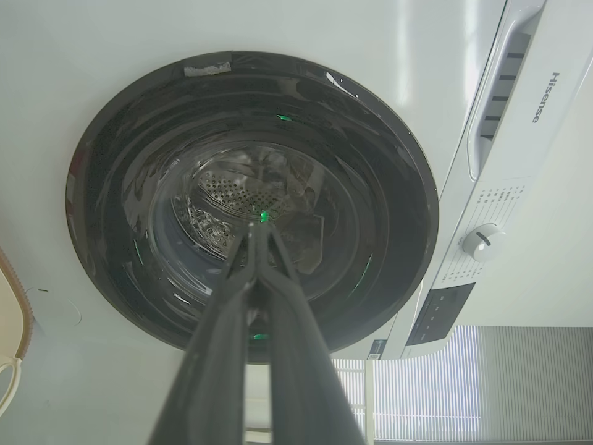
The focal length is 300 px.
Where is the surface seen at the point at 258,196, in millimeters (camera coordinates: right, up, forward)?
(-59, 40, 464)

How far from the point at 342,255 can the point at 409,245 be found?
0.320 feet

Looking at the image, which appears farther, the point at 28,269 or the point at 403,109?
the point at 28,269

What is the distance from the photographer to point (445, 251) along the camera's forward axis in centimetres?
49.8

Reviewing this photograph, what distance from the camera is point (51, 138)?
35.9 centimetres

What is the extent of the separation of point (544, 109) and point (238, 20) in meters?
0.370

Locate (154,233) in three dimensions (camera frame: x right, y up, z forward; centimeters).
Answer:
(-21.9, -1.8, 44.8)

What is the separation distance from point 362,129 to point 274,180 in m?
0.151

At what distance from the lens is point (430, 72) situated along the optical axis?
33.6cm

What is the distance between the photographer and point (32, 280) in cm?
50.8

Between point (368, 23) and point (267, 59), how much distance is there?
0.108 m

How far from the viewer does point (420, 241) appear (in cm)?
42.5

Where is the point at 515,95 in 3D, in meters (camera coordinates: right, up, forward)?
(0.248, 0.145, 0.359)

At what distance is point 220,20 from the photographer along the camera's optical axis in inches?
11.67

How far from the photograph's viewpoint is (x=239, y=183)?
45.0 centimetres

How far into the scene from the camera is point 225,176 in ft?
1.445

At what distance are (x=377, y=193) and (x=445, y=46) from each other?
6.79 inches

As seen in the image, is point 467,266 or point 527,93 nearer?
point 527,93

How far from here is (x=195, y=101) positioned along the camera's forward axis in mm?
317

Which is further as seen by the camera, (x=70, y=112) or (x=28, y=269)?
(x=28, y=269)

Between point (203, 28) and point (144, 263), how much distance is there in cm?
34.1
